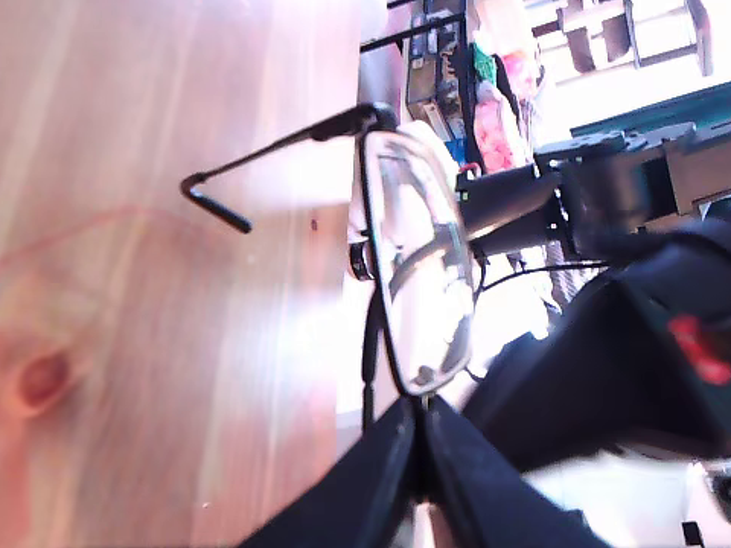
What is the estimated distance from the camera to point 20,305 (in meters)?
0.18

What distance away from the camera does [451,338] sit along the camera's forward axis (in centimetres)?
13.6

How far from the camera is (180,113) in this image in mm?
250

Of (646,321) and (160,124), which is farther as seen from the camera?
(160,124)

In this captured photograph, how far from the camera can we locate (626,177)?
0.43 m

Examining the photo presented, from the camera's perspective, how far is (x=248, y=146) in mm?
289

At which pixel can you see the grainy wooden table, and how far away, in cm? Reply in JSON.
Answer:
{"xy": [81, 197], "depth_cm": 20.2}

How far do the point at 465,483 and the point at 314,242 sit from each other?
236 mm

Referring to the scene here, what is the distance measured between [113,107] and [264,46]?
0.11 m

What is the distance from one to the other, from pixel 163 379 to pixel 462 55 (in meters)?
2.12

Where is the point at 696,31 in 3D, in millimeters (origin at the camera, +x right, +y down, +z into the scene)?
(1683, -1235, 3438)

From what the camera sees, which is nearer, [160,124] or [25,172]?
[25,172]

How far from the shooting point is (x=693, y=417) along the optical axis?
7.43 inches

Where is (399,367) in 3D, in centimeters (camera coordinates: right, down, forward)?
(0.6, 1.7, 12.2)

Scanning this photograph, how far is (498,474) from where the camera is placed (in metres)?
0.10

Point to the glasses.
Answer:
[413,268]

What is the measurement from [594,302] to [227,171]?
0.480ft

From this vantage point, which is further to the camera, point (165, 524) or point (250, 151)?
point (250, 151)

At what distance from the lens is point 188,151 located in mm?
250
